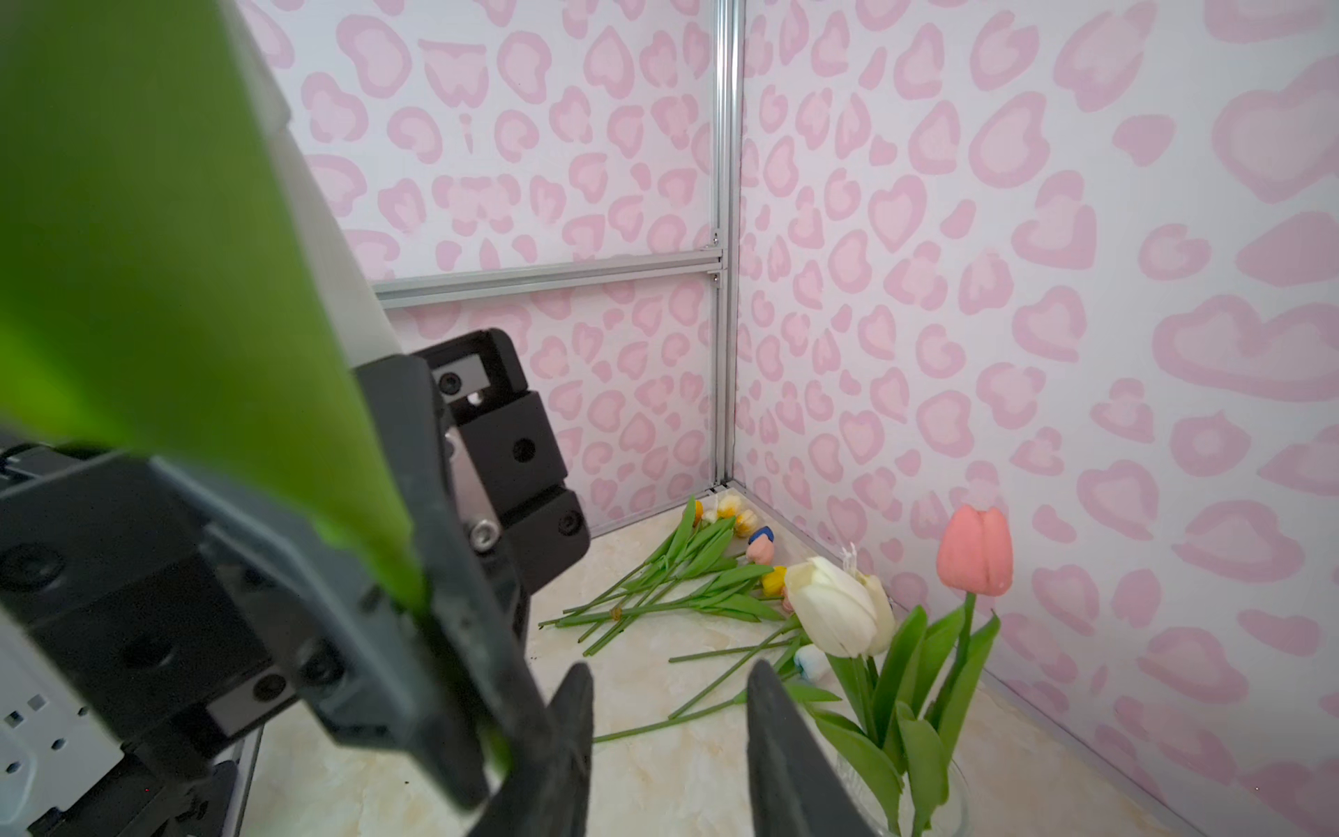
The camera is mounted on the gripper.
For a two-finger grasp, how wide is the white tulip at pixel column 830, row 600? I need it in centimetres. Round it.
around 3 cm
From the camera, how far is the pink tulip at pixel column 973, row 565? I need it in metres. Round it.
around 0.25 m
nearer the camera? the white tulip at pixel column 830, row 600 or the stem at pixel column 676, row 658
the white tulip
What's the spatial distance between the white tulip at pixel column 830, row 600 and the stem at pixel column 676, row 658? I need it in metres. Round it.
around 0.41 m
